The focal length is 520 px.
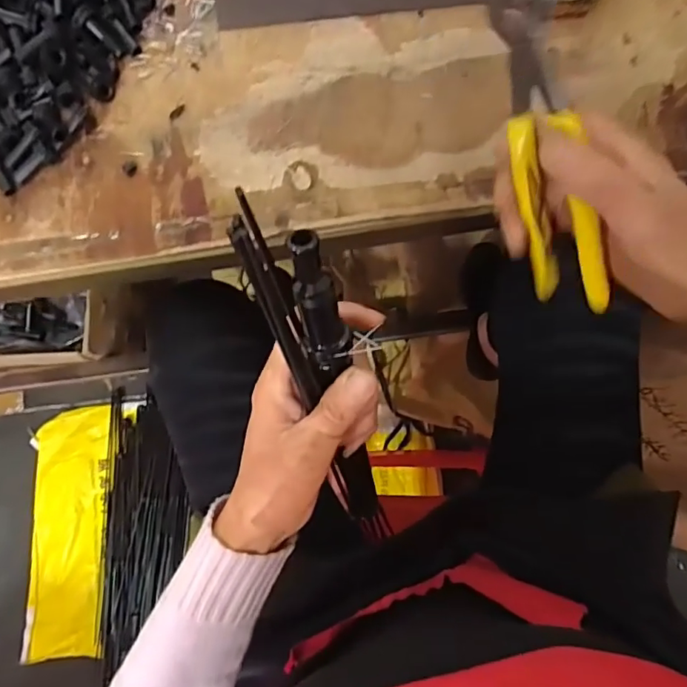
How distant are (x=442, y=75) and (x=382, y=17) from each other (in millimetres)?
66

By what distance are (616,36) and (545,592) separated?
430 millimetres

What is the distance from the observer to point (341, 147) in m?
0.387

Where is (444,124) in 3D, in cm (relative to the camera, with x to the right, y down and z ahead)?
(7.4, -15.9, 38.5)

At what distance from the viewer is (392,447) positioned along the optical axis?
104.9 cm

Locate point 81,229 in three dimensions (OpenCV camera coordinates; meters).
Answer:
(-0.197, -0.085, 0.391)

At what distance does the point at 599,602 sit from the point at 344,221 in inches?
14.37

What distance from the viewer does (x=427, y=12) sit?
1.298ft

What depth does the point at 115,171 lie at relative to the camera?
39.8 centimetres

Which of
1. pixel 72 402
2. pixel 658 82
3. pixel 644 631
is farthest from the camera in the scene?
pixel 72 402

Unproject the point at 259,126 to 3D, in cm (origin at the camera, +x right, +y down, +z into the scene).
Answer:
(-6.3, -16.3, 39.5)

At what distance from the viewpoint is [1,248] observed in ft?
1.289

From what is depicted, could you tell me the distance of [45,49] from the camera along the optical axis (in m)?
0.390

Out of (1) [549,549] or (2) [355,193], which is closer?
(2) [355,193]

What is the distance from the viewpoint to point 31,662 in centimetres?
100.4

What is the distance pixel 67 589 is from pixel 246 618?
3.117ft

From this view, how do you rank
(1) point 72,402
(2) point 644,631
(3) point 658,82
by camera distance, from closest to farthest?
(3) point 658,82, (2) point 644,631, (1) point 72,402

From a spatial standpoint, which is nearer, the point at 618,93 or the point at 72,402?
the point at 618,93

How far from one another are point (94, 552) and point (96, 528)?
0.048 m

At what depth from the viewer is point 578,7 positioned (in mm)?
370

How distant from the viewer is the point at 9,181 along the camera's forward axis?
15.59 inches

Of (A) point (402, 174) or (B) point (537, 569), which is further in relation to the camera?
(B) point (537, 569)

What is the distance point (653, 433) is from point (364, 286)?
57.1 centimetres
